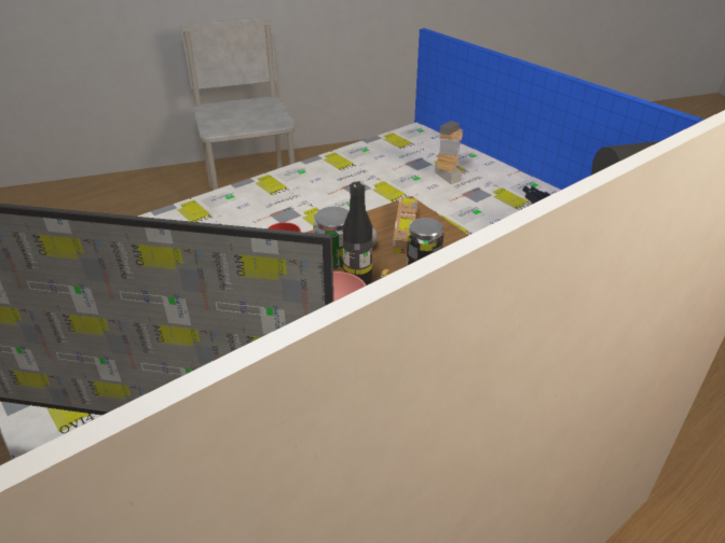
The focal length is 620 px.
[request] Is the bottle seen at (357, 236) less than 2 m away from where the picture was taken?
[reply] Yes.
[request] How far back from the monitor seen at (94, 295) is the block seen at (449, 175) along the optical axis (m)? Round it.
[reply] 0.89
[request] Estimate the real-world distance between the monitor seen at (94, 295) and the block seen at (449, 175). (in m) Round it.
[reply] 1.09
